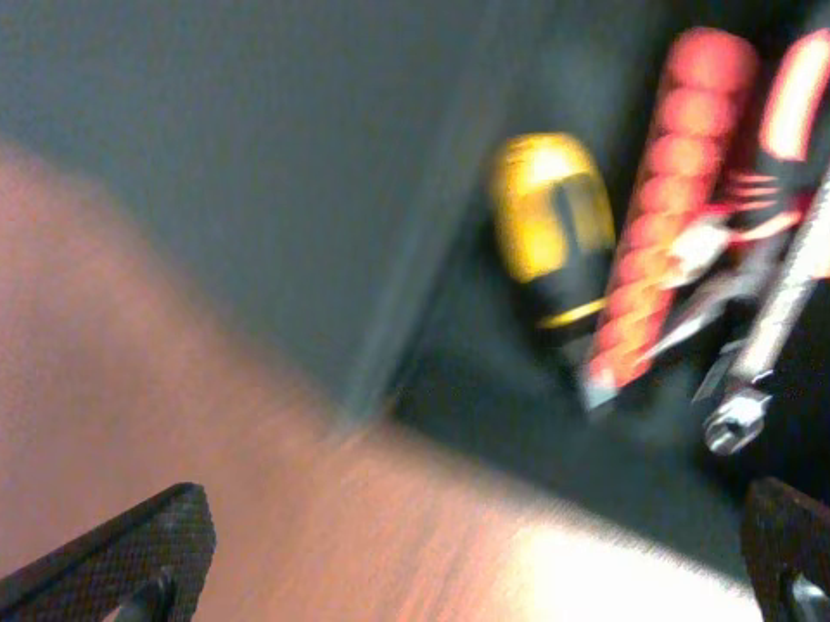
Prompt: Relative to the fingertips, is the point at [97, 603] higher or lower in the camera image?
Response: The point at [97, 603] is lower in the camera image.

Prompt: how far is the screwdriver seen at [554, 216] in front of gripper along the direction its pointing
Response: 0.122 m ahead.

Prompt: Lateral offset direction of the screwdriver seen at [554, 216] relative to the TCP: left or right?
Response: Right for the screwdriver seen at [554, 216].

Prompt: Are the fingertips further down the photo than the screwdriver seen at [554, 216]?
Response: Yes.

